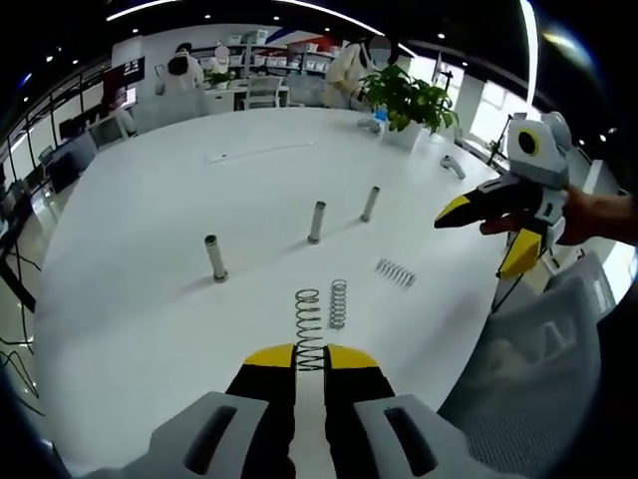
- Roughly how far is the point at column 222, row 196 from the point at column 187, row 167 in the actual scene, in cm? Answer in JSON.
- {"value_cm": 17.4}
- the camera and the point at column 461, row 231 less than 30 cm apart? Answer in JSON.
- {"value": false}
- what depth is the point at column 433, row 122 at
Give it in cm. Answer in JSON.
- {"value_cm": 59.7}
